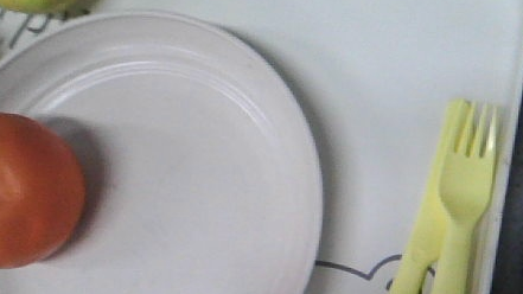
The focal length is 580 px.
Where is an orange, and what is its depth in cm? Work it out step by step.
Pixel: (8, 189)
Opposite edges: (14, 114), (14, 267)
Apparent span = 267 - 114 = 153 px
Real span ≈ 6.8 cm
Distance from the camera = focal length · real span / apparent span = 580 · 6.8 / 153 = 25.8 cm
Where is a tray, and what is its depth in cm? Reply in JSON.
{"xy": [370, 44], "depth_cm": 29.8}
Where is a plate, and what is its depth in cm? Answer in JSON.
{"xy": [170, 235], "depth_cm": 28.9}
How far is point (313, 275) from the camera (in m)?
0.275
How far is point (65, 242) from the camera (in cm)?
29.6
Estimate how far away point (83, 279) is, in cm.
29.0
